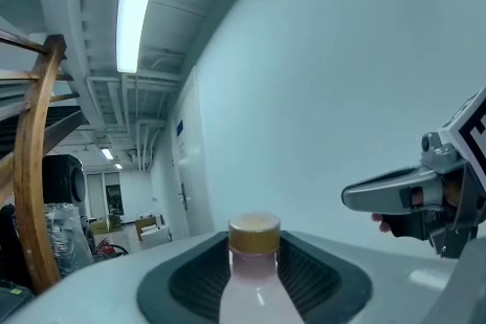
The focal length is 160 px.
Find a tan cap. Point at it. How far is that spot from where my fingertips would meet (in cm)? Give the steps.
Where the fingertips would meet: pixel (260, 227), depth ≈ 11.0 cm
Tan cap: pixel (255, 234), depth ≈ 8.2 cm
Forward = object depth - fingertip depth = 8.2 - 11.0 = -2.8 cm
Right of the fingertips ≈ -0.5 cm
Down from the fingertips ≈ -0.9 cm
Distance = sqrt(forward^2 + right^2 + down^2) = sqrt((-2.8)^2 + (-0.5)^2 + (-0.9)^2) = 3.0 cm
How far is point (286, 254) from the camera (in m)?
0.083
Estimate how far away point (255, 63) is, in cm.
67.4
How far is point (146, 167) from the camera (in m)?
3.586
